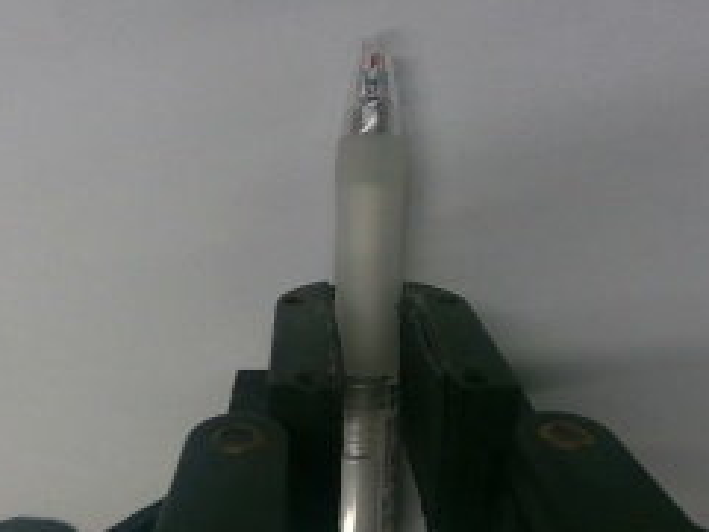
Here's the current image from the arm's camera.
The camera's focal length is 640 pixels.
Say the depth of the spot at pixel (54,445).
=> 12.2 centimeters
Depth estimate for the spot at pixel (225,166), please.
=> 11.2 centimeters
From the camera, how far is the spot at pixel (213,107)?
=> 11.2 centimeters
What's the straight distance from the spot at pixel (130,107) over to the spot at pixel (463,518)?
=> 8.9 centimeters
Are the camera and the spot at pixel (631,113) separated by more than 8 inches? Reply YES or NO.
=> NO
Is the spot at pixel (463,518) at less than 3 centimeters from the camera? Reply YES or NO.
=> NO
